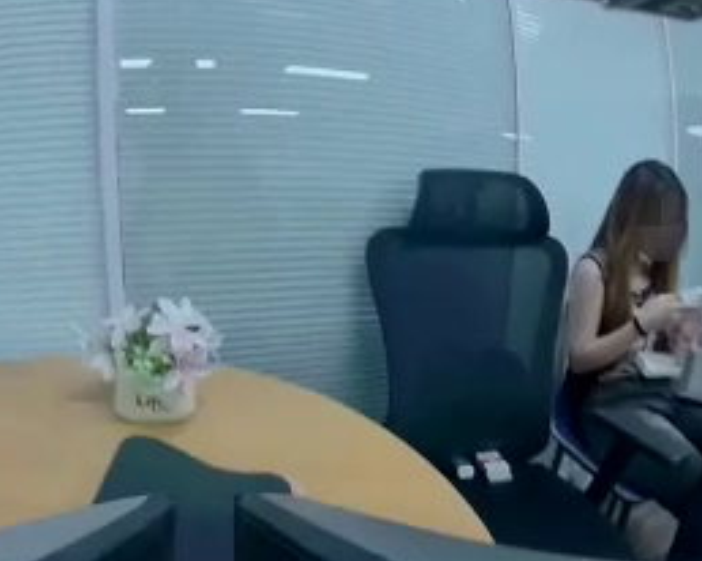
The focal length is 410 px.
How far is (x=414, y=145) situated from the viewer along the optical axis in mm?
1058

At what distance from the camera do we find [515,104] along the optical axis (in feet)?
3.951

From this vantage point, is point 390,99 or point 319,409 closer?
point 319,409

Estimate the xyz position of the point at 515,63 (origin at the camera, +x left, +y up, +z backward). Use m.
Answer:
(-0.510, 0.618, -1.185)

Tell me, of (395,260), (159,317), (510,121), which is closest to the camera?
(159,317)

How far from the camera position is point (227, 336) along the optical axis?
0.901 meters

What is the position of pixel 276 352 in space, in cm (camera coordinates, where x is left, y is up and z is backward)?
(17.2, -17.3, -96.7)

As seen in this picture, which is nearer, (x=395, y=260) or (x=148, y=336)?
(x=148, y=336)

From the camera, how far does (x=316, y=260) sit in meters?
0.979

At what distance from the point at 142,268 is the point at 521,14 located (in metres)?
1.298

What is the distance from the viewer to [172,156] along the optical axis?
0.781 m

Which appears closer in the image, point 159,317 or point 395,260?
point 159,317

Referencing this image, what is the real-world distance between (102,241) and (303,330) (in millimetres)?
514

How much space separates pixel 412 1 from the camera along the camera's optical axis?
996 millimetres

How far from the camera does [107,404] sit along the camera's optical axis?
547 millimetres

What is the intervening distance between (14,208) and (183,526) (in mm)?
720

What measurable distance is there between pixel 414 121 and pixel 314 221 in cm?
37.3

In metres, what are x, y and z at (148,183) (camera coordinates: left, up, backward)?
(0.406, 0.209, -0.765)

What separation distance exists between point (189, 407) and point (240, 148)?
566 millimetres

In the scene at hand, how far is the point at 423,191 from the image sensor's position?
0.985 meters

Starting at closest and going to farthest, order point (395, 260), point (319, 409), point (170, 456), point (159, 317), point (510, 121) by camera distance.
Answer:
point (170, 456)
point (159, 317)
point (319, 409)
point (395, 260)
point (510, 121)

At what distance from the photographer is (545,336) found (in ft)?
3.489

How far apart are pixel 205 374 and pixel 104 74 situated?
65.2 centimetres
